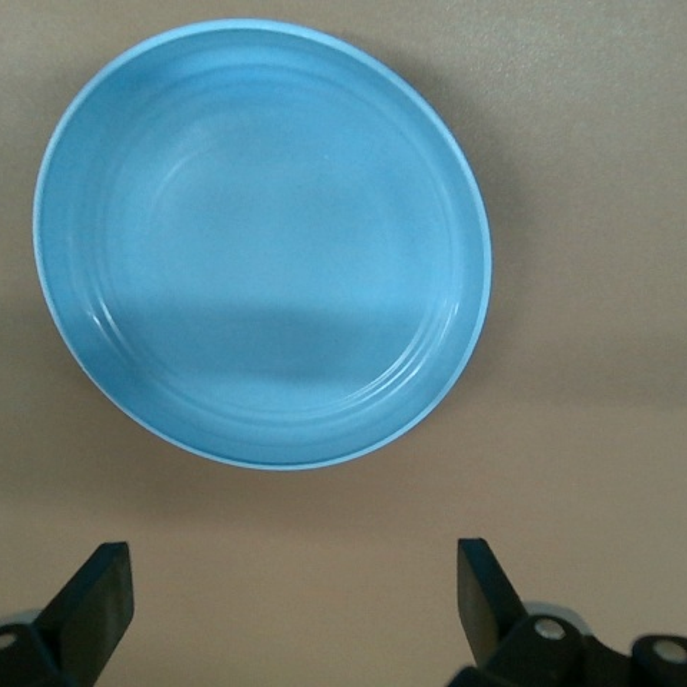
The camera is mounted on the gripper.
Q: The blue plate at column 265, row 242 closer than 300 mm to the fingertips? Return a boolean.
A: True
